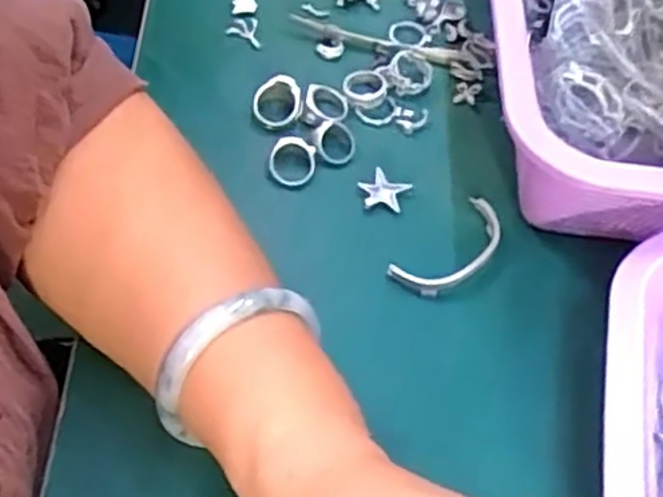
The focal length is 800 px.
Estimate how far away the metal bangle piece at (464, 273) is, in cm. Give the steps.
Opposite edges: (402, 285), (494, 209)
True size ≈ 5.5 cm
Size in the image = sqrt((494 - 402)^2 + (285 - 209)^2) = 119 px
Distance = focal length * true size / size in the image = 800 * 5.5 / 119 = 37.0 cm
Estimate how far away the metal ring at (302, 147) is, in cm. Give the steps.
Opposite edges: (291, 136), (291, 188)
True size ≈ 2.6 cm
Size in the image = 188 - 136 = 52 px
Distance = focal length * true size / size in the image = 800 * 2.6 / 52 = 40.0 cm
